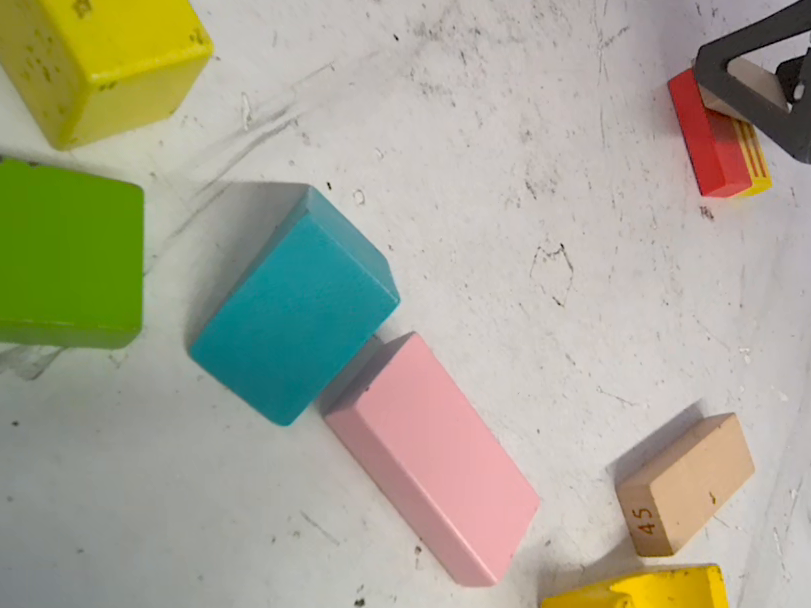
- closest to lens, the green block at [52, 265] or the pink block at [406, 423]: the green block
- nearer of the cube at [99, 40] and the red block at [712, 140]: the cube
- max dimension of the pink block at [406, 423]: 0.062 meters
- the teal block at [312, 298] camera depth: 0.156 meters
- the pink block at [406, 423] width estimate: 0.032 meters
